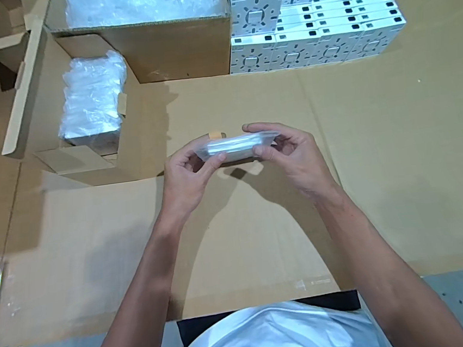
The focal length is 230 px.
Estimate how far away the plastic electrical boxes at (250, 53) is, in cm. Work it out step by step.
Opposite edges: (230, 52), (273, 52)
True span ≈ 8.8 cm
Apparent span = 273 − 230 = 43 px
Depth = focal length × true span / apparent span = 230 × 8.8 / 43 = 47.1 cm
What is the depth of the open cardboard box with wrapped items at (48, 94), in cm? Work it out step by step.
Opposite edges: (87, 34), (87, 184)
True span ≈ 25.0 cm
Apparent span = 184 − 34 = 150 px
Depth = focal length × true span / apparent span = 230 × 25.0 / 150 = 38.3 cm
